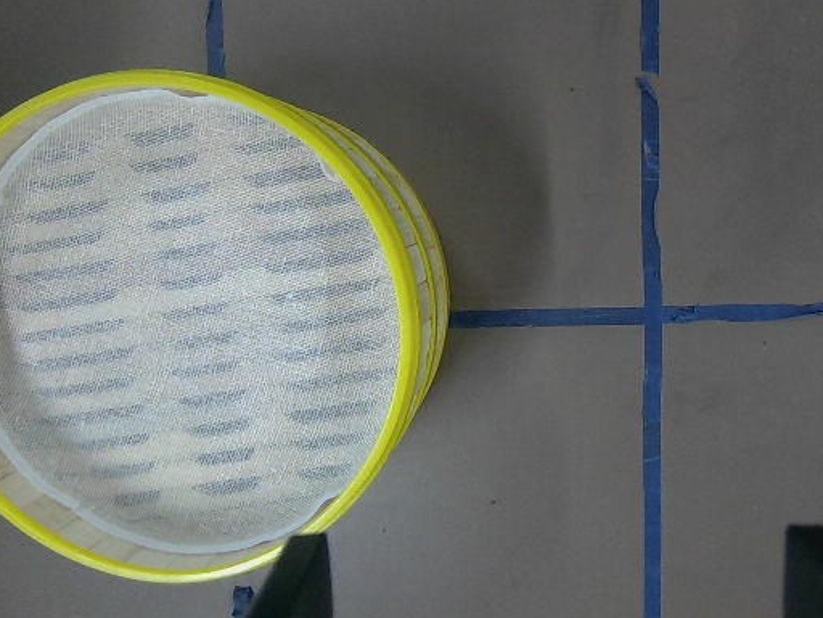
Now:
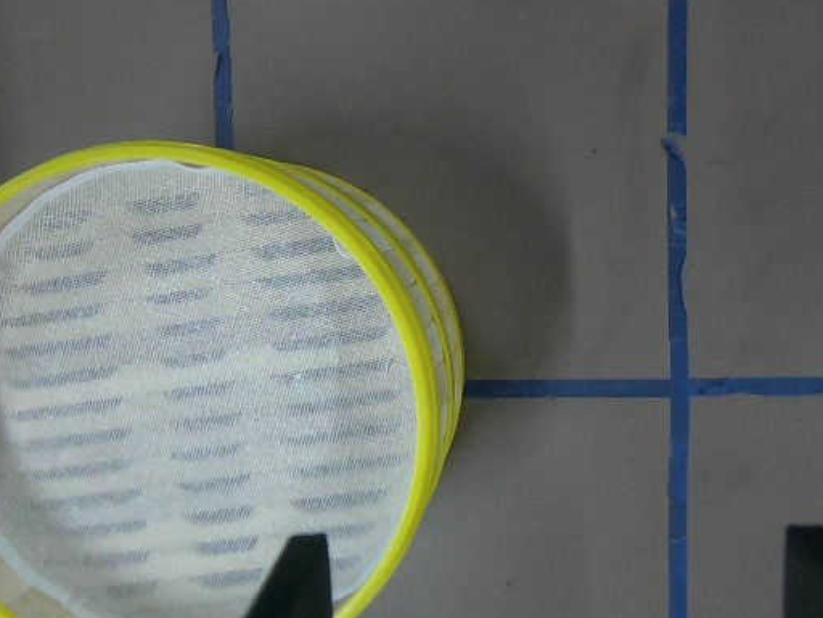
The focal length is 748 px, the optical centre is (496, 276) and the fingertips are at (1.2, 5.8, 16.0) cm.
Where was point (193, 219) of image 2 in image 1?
[189, 149]
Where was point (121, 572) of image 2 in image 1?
[126, 482]
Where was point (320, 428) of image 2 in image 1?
[311, 345]
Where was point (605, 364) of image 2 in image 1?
[582, 294]
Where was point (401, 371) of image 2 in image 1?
[386, 290]
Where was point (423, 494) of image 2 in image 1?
[406, 404]
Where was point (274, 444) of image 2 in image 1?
[268, 360]
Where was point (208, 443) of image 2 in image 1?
[206, 360]
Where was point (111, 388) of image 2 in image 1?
[114, 310]
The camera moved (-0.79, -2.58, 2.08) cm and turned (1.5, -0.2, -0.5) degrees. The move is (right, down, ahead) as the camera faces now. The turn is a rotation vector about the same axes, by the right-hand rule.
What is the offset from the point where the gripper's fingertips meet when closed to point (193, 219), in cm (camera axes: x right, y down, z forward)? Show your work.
Same point in image 1: (189, 149)
Lens distortion: small
Corrected for the turn = (189, 149) rotated by (-1.5, 0.2, 0.5) degrees = (194, 167)
Disparity in y = 167 - 219 = -52 px
Pixels from centre = 167 - 276 = -109 px
Depth = (focal length · move down - pixels from centre · move ahead) / disparity = (748 · (-2.58) - (-109) · 2.08) / (-52) = (-1929.84 - (-226.72)) / (-52) = -1703.12 / (-52) = 32.8 cm
Right of the camera = (x - centre x) · depth / focal length = (193 - 496) · 32.8 / 748 = -13.3 cm
Down from the camera = (y - centre y) · depth / focal length = (219 - 276) · 32.8 / 748 = -2.5 cm
From the fingertips = (right, down, depth) - fingertips = (-13.3, -2.5, 32.8) - (1.2, 5.8, 16.0) = (-14.5, -8.3, 16.8) cm
Would closing now pinch that exact spot? no
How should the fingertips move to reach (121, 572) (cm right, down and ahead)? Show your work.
Same point in image 1: (126, 482)
Lens distortion: small
Corrected for the turn = (126, 482) rotated by (-1.5, 0.2, 0.5) degrees = (125, 500)
Disparity in y = 500 - 572 = -72 px
Pixels from centre = 500 - 276 = 224 px
Depth = (focal length · move down - pixels from centre · move ahead) / disparity = (748 · (-2.58) - 224 · 2.08) / (-72) = (-1929.84 - 465.92) / (-72) = -2395.76 / (-72) = 33.3 cm
Right of the camera = (x - centre x) · depth / focal length = (121 - 496) · 33.3 / 748 = -16.7 cm
Down from the camera = (y - centre y) · depth / focal length = (572 - 276) · 33.3 / 748 = 13.2 cm
From the fingertips = (right, down, depth) - fingertips = (-16.7, 13.2, 33.3) - (1.2, 5.8, 16.0) = (-17.9, 7.4, 17.3) cm
Would closing now pinch that exact spot? no
